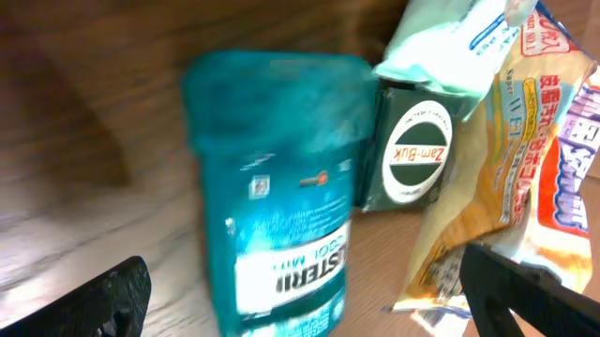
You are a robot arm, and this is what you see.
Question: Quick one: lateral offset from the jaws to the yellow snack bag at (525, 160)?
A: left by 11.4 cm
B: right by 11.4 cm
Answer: B

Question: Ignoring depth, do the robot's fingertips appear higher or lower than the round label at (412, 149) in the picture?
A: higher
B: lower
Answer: B

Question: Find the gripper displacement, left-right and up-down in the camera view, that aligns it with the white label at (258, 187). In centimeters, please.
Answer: left by 1.4 cm / up by 1.8 cm

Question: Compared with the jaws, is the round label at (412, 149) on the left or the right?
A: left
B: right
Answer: B

